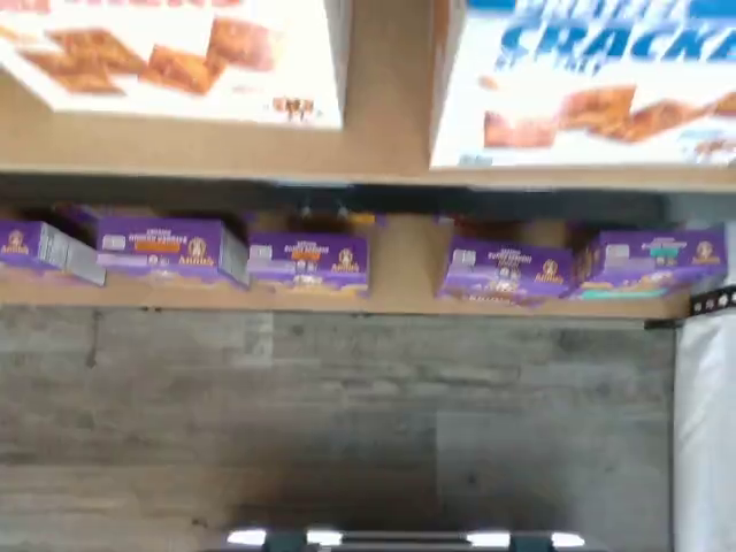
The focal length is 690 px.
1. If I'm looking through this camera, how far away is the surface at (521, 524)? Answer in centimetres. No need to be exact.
From the viewpoint of this photo, the surface at (521, 524) is 100 centimetres away.
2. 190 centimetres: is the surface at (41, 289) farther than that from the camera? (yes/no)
no
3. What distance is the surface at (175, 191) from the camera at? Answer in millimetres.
The camera sees the surface at (175, 191) at a depth of 362 millimetres.
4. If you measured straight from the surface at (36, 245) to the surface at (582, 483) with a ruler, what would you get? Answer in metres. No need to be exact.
The actual distance between the surface at (36, 245) and the surface at (582, 483) is close to 0.79 metres.
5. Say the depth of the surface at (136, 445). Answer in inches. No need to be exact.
The surface at (136, 445) lies at roughly 40 inches from the camera.
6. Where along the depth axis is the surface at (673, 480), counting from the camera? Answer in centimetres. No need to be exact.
The distance from the camera to the surface at (673, 480) is 100 centimetres.
